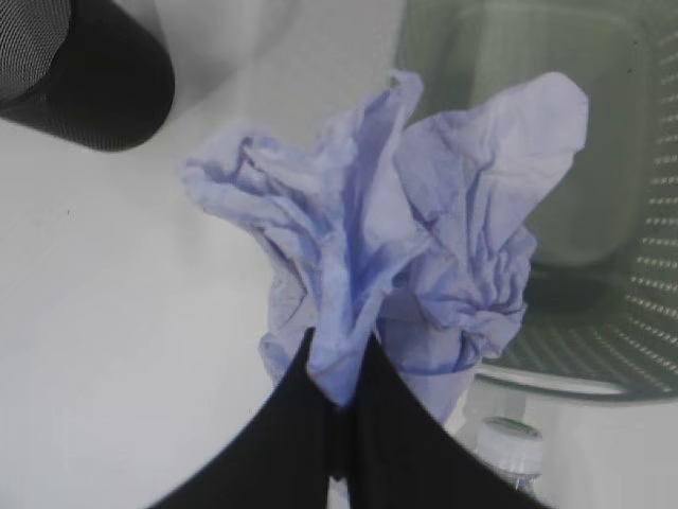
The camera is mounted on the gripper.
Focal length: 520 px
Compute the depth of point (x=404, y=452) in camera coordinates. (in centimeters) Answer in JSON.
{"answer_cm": 7.1}
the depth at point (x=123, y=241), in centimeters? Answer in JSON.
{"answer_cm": 32.4}
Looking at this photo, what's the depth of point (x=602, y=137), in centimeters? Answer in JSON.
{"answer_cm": 28.8}
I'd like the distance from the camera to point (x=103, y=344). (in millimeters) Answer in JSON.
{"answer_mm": 324}
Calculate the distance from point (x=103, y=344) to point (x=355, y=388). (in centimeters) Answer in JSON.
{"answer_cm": 28.1}
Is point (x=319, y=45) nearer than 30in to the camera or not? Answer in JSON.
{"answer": true}
